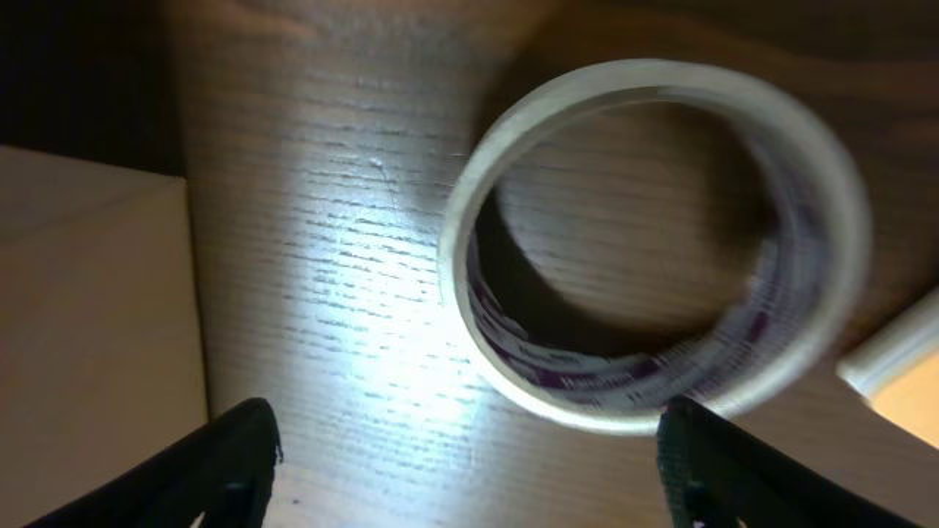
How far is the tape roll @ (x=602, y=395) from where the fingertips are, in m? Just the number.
0.049

